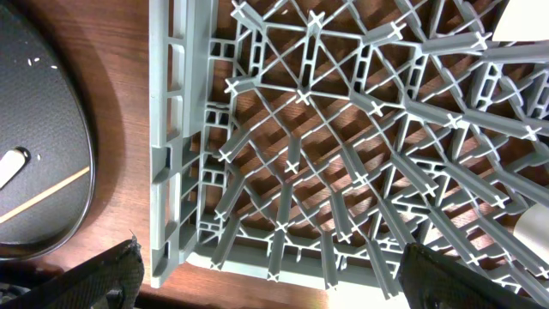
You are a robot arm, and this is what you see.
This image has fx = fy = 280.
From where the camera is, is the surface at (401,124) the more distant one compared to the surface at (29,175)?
no
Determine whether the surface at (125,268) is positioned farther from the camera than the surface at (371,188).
no
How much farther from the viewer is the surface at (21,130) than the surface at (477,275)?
26.7 cm
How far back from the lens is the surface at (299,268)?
32.3 cm
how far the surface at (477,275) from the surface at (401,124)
22.6 cm
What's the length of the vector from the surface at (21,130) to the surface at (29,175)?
5.9 cm
